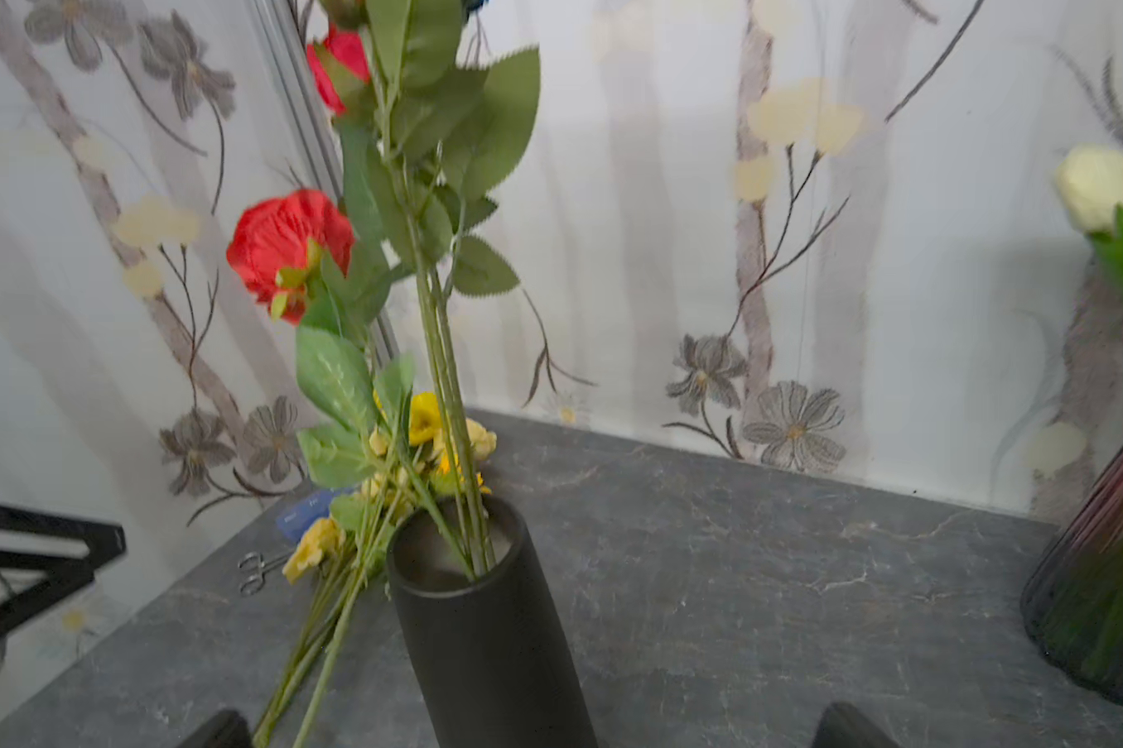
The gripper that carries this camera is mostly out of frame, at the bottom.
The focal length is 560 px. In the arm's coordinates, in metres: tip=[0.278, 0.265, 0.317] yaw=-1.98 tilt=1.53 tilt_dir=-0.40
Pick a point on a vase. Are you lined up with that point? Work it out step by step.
Vase: pixel (482, 632)
Going straight down, the gripper lands: below the picture
Error right in the picture ≈ -0.046 m
Error up in the picture ≈ 0.131 m
Picture right, in the arm's axes = (cos(yaw), sin(yaw)) = (cos(-1.98), sin(-1.98)) = (-0.398, -0.917)
Picture up, in the arm's axes = (-sin(yaw), cos(yaw)) = (0.917, -0.398)
Move = error right × picture right + error up × picture up = -0.046 × (-0.398, -0.917) + 0.131 × (0.917, -0.398) = (0.138, -0.010) m
Goal = tip + move = (0.278, 0.265) + (0.138, -0.010) = (0.416, 0.255) m
Length of the move = √(0.138² + (-0.010)²) = 0.138 m
Lined up (within 0.02 m)? 0.138 ≥ 0.02, so no
